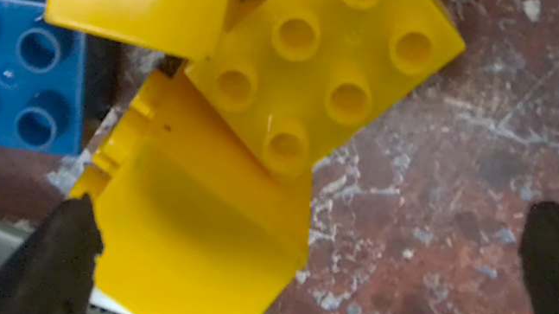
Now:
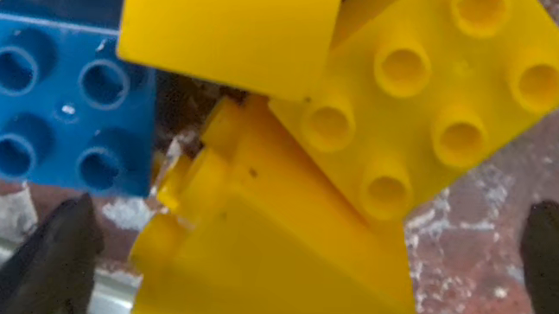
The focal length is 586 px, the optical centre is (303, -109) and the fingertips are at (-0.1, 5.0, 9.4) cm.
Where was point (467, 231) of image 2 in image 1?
[376, 195]
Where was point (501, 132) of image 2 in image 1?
[384, 94]
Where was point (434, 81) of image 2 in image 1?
[323, 47]
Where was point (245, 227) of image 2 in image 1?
[159, 173]
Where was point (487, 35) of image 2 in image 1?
[367, 6]
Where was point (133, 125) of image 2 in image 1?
[65, 88]
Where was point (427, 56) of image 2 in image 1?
[317, 25]
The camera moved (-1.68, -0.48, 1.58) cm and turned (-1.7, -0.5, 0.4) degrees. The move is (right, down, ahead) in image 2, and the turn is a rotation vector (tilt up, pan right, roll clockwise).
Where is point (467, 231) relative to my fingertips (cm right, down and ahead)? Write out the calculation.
Match in image 1: (376, 195)
Lens distortion: small
Without the rotation = (376, 195) rotated by (1.7, 0.5, -0.4) degrees = (382, 173)
Shift in x = 382 - 467 = -85 px
Pixels from centre = 382 - 303 = 79 px
Depth = (focal length * move right - pixels from centre * move ahead) / shift = (586 * (-1.68) - 79 * 1.58) / (-85) = (-984.48 - 124.82) / (-85) = -1109.3 / (-85) = 13.1 cm
Right of the camera ≈ 3.7 cm
Down from the camera ≈ 7.1 cm
From the fingertips = (right, down, depth) - fingertips = (3.7, 7.1, 13.1) - (-0.1, 5.0, 9.4) = (3.8, 2.1, 3.7) cm
If I closed now, would that point be between the fingertips? no
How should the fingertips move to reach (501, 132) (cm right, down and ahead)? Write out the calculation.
Match in image 1: (384, 94)
Lens distortion: small
Without the rotation = (384, 94) rotated by (1.7, 0.5, -0.4) degrees = (390, 74)
Shift in x = 390 - 501 = -111 px
Pixels from centre = 390 - 303 = 87 px
Depth = (focal length * move right - pixels from centre * move ahead) / shift = (586 * (-1.68) - 87 * 1.58) / (-111) = (-984.48 - 137.46) / (-111) = -1121.94 / (-111) = 10.1 cm
Right of the camera ≈ 3.4 cm
Down from the camera ≈ 3.9 cm
From the fingertips = (right, down, depth) - fingertips = (3.4, 3.9, 10.1) - (-0.1, 5.0, 9.4) = (3.5, -1.1, 0.7) cm
If I closed now, would that point be between the fingertips? maybe
